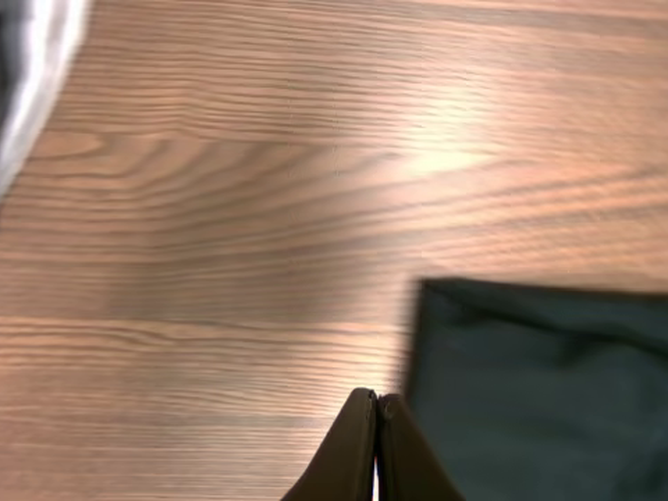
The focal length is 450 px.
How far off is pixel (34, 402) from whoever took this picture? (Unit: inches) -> 13.2 inches
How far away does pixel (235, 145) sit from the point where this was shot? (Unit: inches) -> 11.6 inches
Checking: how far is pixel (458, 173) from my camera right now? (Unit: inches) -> 11.6 inches
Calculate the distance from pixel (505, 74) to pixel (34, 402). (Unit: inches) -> 15.4 inches
